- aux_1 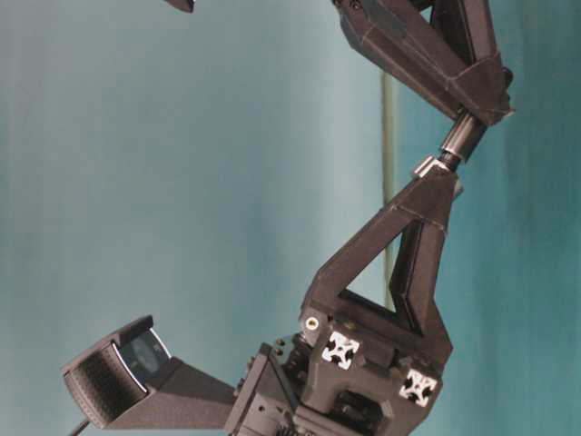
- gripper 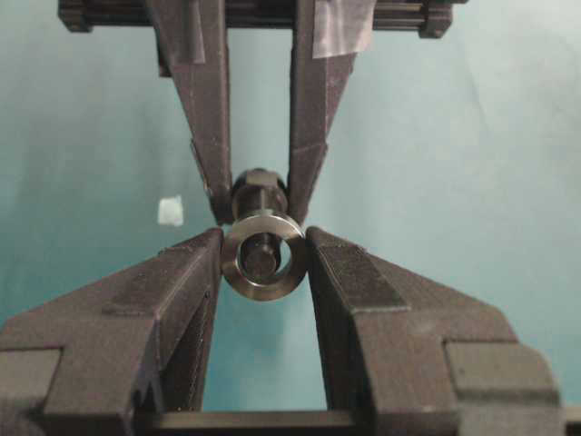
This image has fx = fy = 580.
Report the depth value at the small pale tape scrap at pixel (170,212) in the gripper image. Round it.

approx. 0.28 metres

